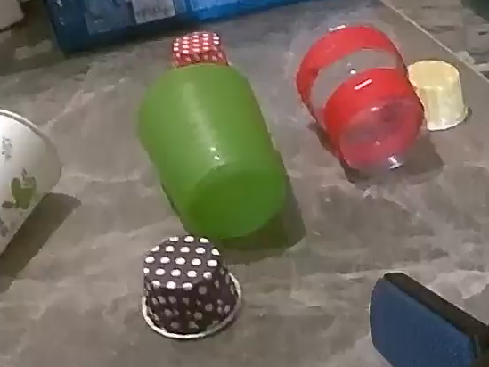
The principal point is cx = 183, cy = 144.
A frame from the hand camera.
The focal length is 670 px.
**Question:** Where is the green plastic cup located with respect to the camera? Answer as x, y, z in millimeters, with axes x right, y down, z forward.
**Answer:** 22, 7, 335

